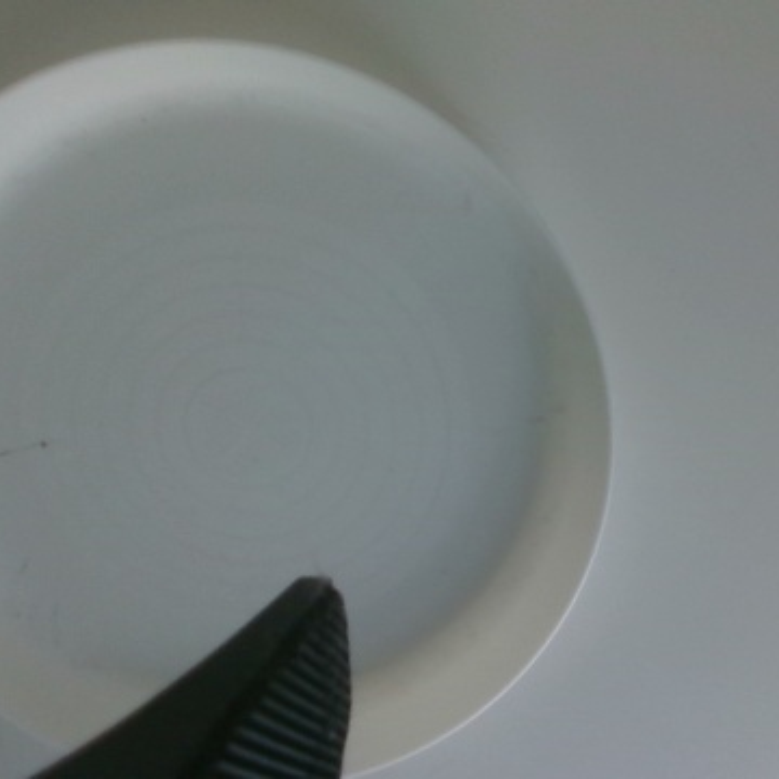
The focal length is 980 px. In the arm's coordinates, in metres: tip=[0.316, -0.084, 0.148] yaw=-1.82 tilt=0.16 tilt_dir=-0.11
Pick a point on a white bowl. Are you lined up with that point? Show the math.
White bowl: at (215, 368)
Going straight down, the gripper lands at: (575, 403)
Offset right in the picture ~ -0.092 m
Offset up in the picture ~ 0.010 m
Picture right, in the arm's axes = (cos(yaw), sin(yaw)) = (cos(-1.82), sin(-1.82)) = (-0.247, -0.969)
Picture up, in the arm's axes = (-sin(yaw), cos(yaw)) = (0.969, -0.247)
Move = offset right * picture right + offset up * picture up = -0.092 * (-0.247, -0.969) + 0.010 * (0.969, -0.247) = (0.032, 0.087) m
Goal = tip + move = (0.316, -0.084) + (0.032, 0.087) = (0.348, 0.003) m
Distance to move = sqrt(0.032**2 + 0.087**2) = 0.093 m
Lined up (within 0.02 m)? 0.093 >= 0.02, so no
